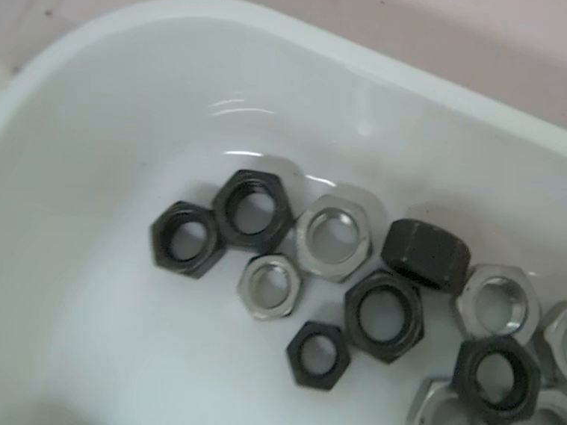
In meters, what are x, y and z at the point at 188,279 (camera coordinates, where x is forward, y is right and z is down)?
(0.173, -0.030, 0.020)

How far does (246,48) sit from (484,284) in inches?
3.86

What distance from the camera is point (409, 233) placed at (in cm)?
14.7

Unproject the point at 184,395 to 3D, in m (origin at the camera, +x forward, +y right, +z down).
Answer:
(0.165, -0.029, 0.052)

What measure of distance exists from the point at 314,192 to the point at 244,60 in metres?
0.053

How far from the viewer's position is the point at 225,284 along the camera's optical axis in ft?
0.563

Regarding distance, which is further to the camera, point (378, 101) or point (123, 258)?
point (123, 258)

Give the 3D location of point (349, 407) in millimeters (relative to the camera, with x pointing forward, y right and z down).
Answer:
(160, 22, 56)

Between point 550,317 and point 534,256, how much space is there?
1.9 cm

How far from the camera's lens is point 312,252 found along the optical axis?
0.535 feet

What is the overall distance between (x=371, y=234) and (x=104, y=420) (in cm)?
9.8

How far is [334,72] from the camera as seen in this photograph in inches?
4.82

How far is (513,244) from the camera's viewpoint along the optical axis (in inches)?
6.35

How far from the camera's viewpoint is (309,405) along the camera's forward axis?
16.1cm

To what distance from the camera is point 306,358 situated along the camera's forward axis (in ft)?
0.523

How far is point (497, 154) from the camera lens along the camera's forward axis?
0.120 m

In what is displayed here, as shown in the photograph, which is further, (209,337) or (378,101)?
(209,337)

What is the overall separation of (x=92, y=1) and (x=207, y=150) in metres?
0.077

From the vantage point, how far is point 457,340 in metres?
0.158

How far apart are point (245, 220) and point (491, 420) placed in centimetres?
9.4
